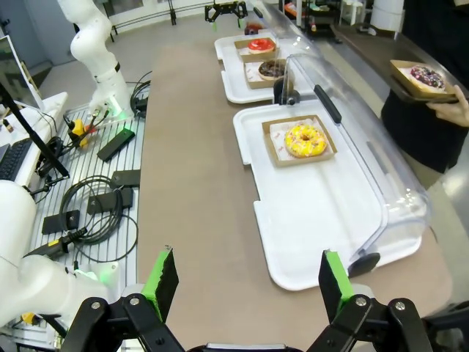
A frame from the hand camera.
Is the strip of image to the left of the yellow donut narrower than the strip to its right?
No.
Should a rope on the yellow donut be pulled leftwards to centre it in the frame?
Yes.
